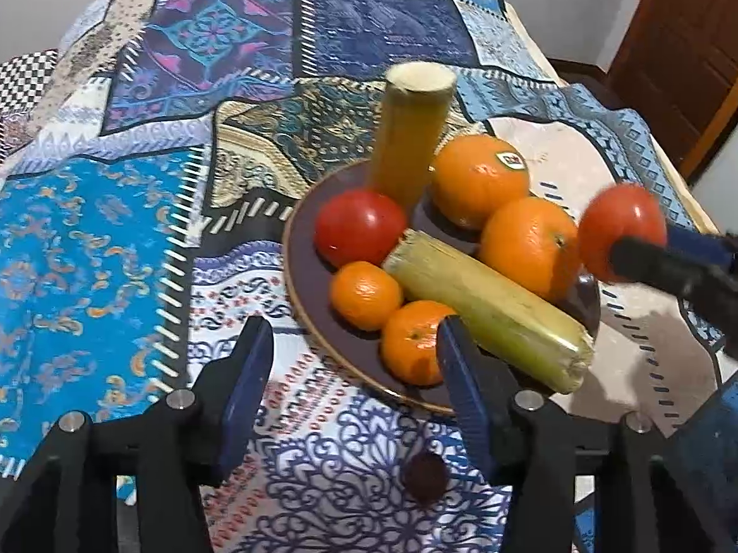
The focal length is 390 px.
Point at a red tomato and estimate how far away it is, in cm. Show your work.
Position in the image: (361, 225)
Edge pixels: (329, 262), (383, 195)
Size in pixels = √((383 − 329)² + (262 − 195)²) = 86 px
Actual size ≈ 4.5 cm
Distance from the camera = focal length × actual size / size in pixels = 390 × 4.5 / 86 = 20.4 cm
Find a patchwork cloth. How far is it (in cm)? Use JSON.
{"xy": [111, 250], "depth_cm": 20.7}
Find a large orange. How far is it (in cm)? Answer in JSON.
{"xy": [480, 173], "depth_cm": 22.0}
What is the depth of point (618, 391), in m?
0.175
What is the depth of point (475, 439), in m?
0.076
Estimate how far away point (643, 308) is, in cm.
21.5
